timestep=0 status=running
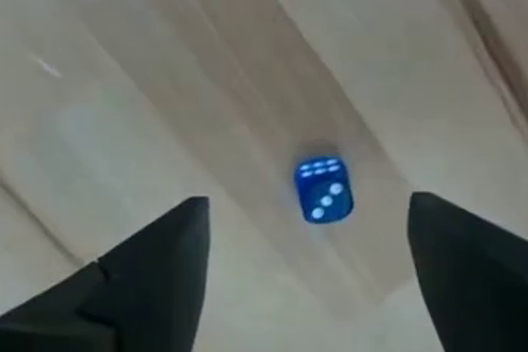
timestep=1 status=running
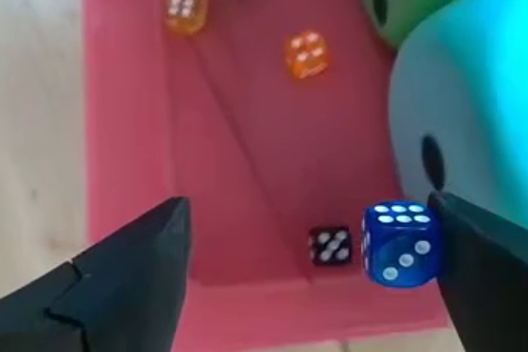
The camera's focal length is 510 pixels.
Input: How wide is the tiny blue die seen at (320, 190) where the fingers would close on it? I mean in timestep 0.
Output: Around 1.4 cm across.
